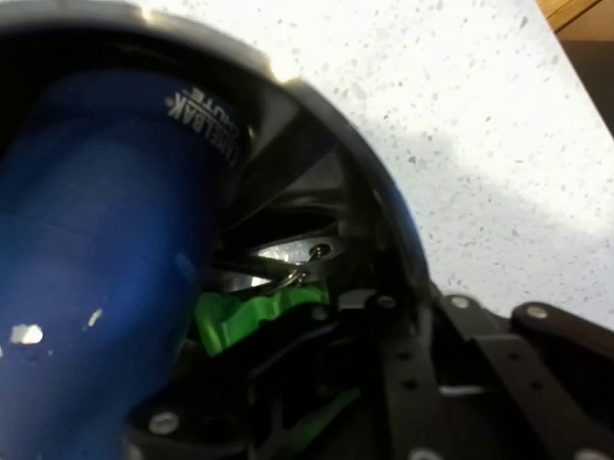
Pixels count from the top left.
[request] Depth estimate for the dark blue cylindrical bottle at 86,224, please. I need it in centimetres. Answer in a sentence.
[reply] In camera coordinates, the dark blue cylindrical bottle at 86,224 has a depth of 11.5 cm.
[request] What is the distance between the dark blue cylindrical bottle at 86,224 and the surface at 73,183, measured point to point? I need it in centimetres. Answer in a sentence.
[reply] As the crow flies, the dark blue cylindrical bottle at 86,224 to the surface at 73,183 is 1.2 cm.
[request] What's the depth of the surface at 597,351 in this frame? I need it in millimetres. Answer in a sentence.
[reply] The surface at 597,351 appears at a camera distance of 105 mm.
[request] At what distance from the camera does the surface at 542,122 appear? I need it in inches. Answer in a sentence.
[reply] The surface at 542,122 appears at a camera distance of 8.3 in.
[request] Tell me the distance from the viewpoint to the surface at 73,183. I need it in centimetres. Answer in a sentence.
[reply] The distance between the lens and the surface at 73,183 is 11.8 cm.
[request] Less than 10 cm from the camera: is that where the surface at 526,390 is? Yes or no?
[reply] Yes
